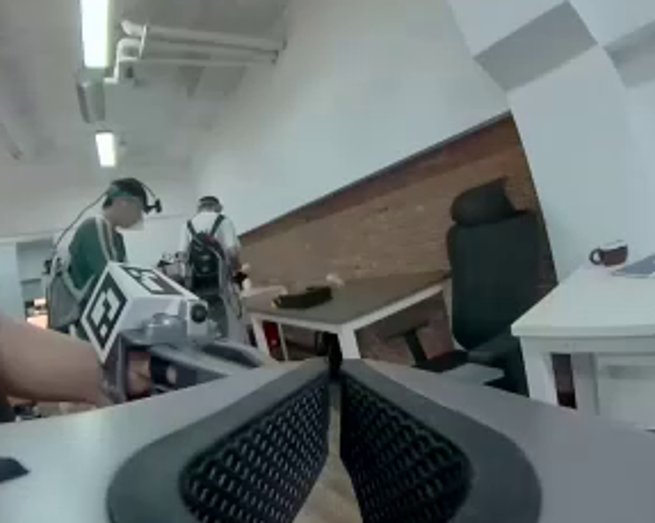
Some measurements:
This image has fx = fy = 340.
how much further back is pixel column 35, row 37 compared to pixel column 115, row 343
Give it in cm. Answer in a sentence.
Along the optical axis, pixel column 35, row 37 is offset behind pixel column 115, row 343 by 178 cm.
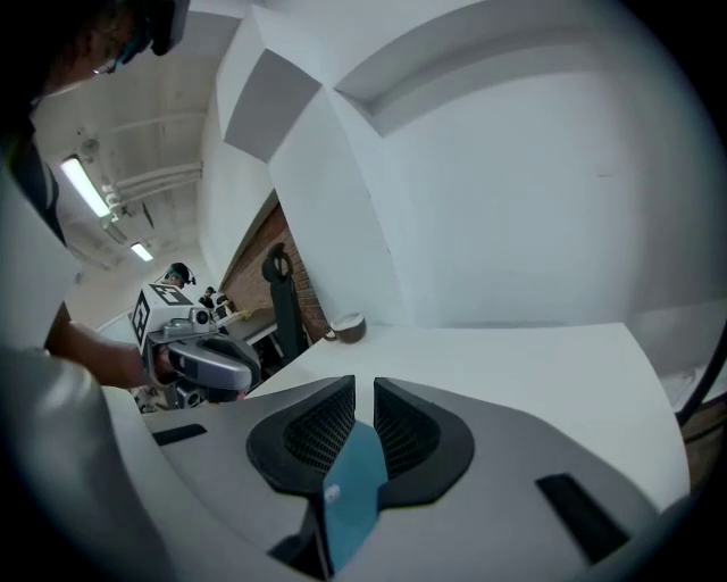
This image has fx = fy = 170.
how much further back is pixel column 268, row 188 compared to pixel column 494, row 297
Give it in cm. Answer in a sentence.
Along the optical axis, pixel column 268, row 188 is offset behind pixel column 494, row 297 by 24 cm.
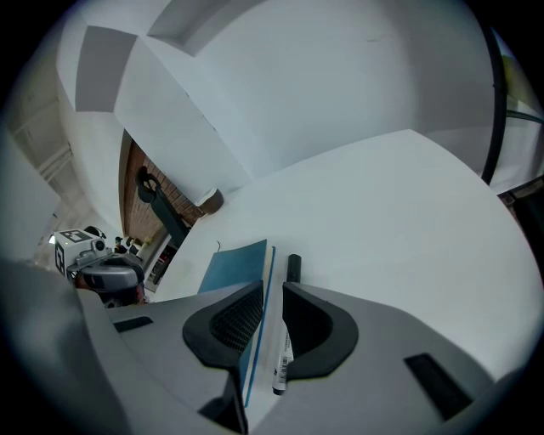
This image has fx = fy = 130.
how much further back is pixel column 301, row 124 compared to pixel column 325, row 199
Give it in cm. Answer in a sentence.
Along the optical axis, pixel column 301, row 124 is offset behind pixel column 325, row 199 by 21 cm.
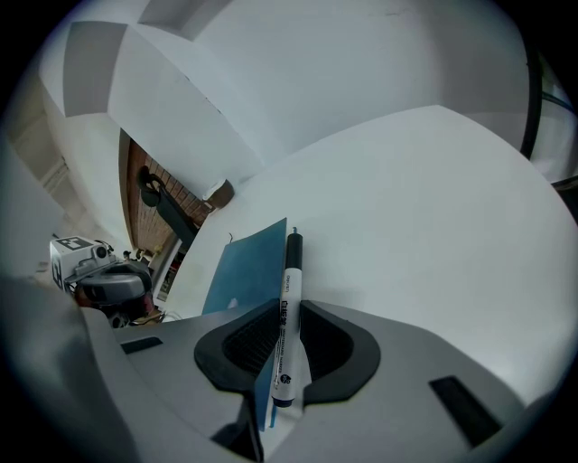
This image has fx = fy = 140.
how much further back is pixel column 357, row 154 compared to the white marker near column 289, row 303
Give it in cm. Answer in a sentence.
Along the optical axis, pixel column 357, row 154 is offset behind the white marker near column 289, row 303 by 9 cm.
